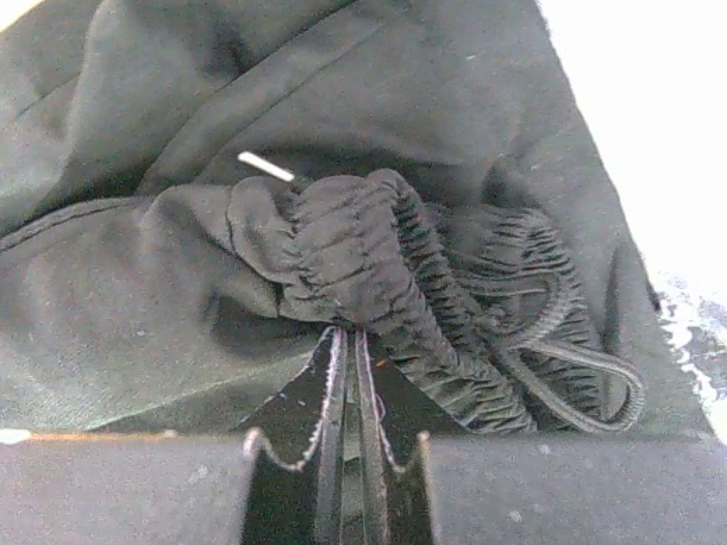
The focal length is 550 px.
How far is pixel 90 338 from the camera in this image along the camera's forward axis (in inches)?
5.93

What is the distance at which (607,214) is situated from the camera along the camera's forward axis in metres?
0.187

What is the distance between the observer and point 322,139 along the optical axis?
173 millimetres

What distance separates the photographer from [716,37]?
16.5cm

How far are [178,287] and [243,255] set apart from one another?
2.2cm

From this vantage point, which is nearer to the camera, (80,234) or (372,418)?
(372,418)

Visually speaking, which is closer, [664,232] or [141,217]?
[141,217]

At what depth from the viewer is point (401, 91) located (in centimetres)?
16.7

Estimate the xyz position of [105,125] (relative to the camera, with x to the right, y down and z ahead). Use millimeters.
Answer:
(-81, -46, 170)

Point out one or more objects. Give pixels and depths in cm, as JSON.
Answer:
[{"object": "bunched elastic waistband", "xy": [366, 245], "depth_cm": 13.5}]

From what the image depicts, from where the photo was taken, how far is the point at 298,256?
0.139 meters

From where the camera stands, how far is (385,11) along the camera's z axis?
0.164 m

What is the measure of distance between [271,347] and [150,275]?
0.127 feet

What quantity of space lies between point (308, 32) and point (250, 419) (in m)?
0.126

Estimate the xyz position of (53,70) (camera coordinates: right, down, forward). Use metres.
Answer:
(-0.099, -0.065, 0.173)

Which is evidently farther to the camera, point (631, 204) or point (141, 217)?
point (631, 204)

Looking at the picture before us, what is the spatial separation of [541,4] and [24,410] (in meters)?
0.196

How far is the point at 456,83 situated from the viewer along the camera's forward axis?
0.167m
